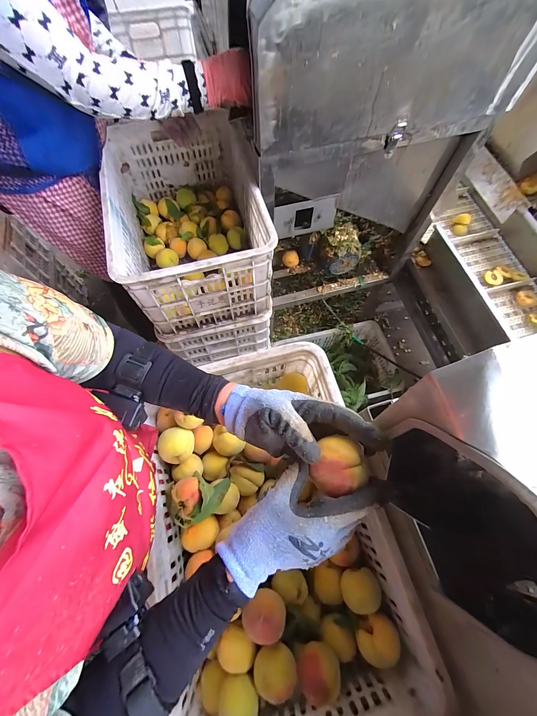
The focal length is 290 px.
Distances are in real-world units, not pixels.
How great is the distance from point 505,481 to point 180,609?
299 mm

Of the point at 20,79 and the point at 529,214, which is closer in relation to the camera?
the point at 20,79

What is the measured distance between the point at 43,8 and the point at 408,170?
812mm

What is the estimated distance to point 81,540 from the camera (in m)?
0.21

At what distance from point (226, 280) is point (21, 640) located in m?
0.61

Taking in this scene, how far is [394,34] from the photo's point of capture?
19.11 inches

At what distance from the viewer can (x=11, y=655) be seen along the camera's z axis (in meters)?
0.16

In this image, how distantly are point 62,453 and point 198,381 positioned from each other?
18.1 centimetres

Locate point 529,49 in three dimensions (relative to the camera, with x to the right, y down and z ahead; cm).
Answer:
(52.0, -61.4, 57.2)

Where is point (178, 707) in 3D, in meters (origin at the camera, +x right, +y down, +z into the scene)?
(-0.116, 0.453, 0.372)

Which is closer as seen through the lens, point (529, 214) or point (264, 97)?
point (264, 97)

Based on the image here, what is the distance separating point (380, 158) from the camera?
2.379ft

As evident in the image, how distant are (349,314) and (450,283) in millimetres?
557

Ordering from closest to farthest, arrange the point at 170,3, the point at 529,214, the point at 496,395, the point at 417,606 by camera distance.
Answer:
the point at 496,395 < the point at 417,606 < the point at 170,3 < the point at 529,214

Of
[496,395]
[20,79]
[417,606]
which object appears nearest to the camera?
[496,395]

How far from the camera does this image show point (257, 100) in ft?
1.72

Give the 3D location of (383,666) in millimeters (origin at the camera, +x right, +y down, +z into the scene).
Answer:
(168, 451, 421)

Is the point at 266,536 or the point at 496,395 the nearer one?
the point at 496,395

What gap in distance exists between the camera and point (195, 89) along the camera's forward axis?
21.62 inches

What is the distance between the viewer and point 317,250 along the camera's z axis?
115.8 cm

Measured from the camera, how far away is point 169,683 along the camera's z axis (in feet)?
0.83

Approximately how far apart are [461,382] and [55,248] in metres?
0.97

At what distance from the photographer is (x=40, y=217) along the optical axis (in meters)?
0.71
